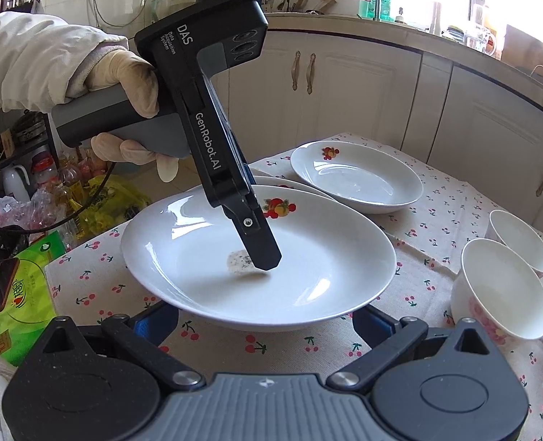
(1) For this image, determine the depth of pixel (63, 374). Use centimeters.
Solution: Close to 4.3cm.
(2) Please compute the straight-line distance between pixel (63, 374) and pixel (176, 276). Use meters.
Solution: About 0.102m apart.
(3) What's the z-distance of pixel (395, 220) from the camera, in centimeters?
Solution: That's 30.5cm.
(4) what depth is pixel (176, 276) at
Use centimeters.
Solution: 14.5cm.
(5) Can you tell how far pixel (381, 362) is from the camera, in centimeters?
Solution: Roughly 6.1cm from the viewpoint.
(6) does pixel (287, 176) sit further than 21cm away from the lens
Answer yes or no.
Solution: yes
